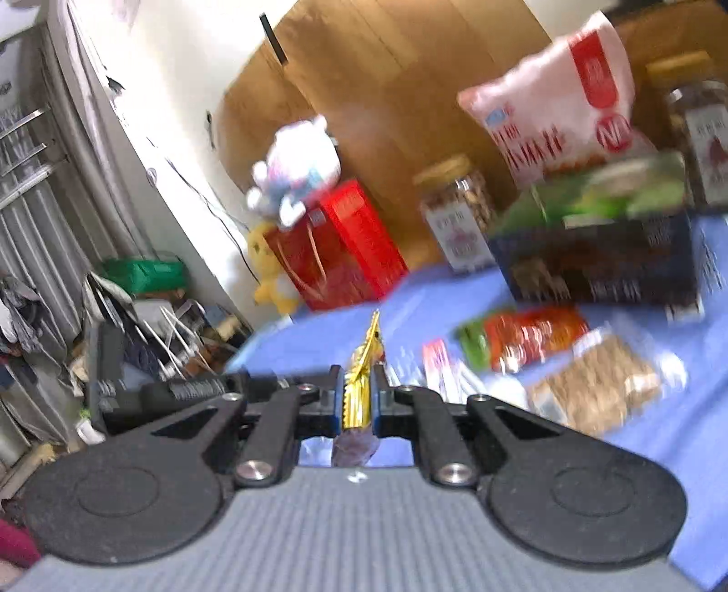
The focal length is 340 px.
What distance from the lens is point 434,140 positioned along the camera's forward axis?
1.557 ft

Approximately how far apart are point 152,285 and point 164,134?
1.518ft

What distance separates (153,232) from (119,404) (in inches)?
40.51

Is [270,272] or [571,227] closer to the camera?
[571,227]

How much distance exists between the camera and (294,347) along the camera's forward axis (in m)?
0.577

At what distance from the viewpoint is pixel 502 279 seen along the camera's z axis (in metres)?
0.401

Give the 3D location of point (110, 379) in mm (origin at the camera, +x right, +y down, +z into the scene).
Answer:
(-174, 60, 190)

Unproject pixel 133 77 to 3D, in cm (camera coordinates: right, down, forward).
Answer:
(-69.3, -67.7, 72.3)

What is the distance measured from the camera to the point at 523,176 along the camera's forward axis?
37.2cm

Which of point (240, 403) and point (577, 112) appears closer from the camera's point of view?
point (240, 403)

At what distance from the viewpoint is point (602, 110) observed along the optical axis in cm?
24.7

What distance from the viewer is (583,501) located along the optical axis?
0.039 meters

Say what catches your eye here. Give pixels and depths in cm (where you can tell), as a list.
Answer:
- gold-edged snack packet [360,387]
- dark box [601,269]: 22.0 cm

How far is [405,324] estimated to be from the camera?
1.429ft

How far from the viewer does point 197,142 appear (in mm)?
829

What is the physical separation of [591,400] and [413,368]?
7.65 inches

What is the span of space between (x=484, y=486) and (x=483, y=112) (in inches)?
17.15

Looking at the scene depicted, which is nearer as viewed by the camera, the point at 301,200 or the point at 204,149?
the point at 301,200
